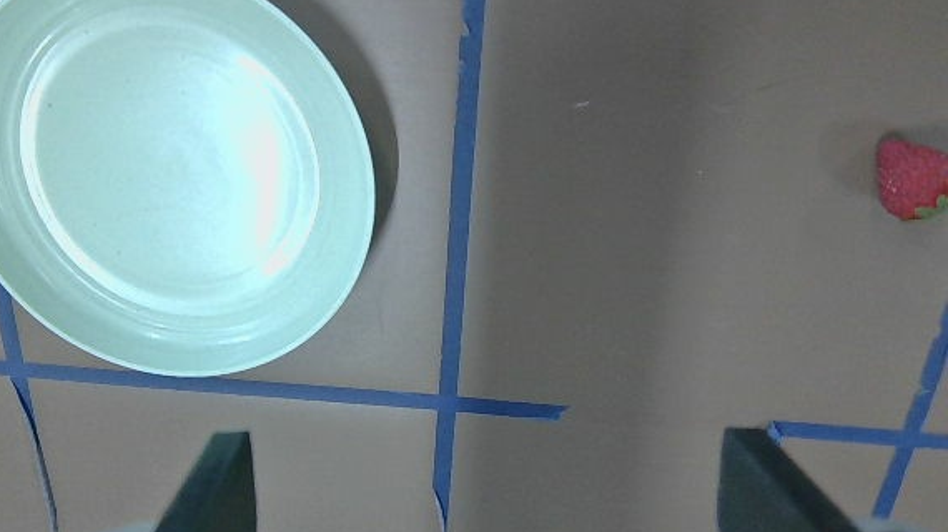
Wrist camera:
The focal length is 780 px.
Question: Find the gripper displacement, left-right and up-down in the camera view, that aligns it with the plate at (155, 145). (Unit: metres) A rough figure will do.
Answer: 0.14 metres left / 0.05 metres up.

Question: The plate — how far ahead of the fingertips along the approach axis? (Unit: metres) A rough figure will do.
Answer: 0.22 metres.

